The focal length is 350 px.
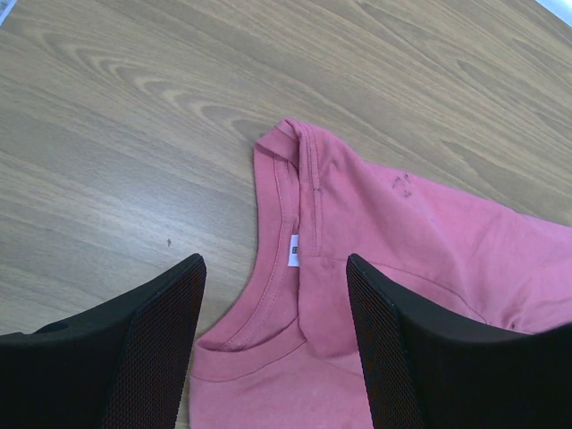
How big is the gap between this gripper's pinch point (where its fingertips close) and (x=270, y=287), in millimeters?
123

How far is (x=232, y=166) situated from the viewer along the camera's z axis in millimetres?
274

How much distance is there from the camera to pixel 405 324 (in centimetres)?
7.7

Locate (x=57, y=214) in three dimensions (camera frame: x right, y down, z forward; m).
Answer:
(-0.156, -0.003, 0.233)

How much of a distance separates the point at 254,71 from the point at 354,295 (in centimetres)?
22.5

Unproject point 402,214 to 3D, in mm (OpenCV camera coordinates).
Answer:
(93, -4, 285)

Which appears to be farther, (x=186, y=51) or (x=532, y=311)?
(x=532, y=311)

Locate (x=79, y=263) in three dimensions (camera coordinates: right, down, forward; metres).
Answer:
(-0.141, 0.029, 0.234)

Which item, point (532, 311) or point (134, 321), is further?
point (532, 311)

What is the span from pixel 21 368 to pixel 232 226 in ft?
0.72

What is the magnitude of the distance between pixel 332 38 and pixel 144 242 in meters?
0.24

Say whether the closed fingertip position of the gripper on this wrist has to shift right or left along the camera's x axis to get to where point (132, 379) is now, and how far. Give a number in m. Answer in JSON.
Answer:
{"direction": "left", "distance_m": 0.031}

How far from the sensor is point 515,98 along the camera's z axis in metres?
0.38

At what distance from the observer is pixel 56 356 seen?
0.06m

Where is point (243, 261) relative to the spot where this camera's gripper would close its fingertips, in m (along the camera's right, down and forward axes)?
(-0.029, 0.016, 0.118)

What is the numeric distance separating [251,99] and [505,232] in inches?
10.44

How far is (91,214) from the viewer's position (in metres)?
0.24

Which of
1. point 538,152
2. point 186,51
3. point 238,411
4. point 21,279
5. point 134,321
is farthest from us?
point 538,152

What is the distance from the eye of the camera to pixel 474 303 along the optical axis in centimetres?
31.5

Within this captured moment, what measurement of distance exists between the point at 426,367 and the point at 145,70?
27.8 centimetres

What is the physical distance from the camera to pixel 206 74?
27.7cm

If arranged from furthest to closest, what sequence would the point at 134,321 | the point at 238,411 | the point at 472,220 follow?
the point at 472,220, the point at 238,411, the point at 134,321

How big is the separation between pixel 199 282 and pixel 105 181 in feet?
0.49

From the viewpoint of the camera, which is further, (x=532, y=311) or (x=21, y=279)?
(x=532, y=311)

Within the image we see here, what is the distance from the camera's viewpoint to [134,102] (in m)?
0.26

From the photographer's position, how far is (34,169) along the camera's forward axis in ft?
0.76

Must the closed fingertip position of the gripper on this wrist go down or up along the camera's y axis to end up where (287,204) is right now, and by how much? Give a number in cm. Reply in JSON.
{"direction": "up", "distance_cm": 2.8}
